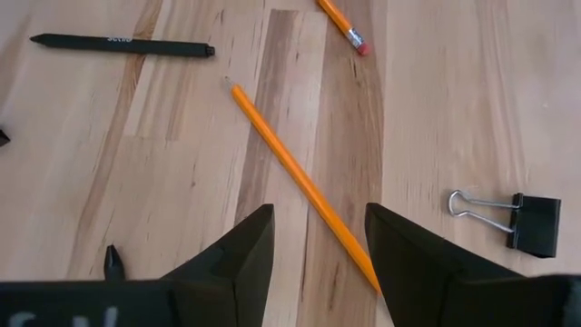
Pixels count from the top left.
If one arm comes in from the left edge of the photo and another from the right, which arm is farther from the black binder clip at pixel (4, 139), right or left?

right

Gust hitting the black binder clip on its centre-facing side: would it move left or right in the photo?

left

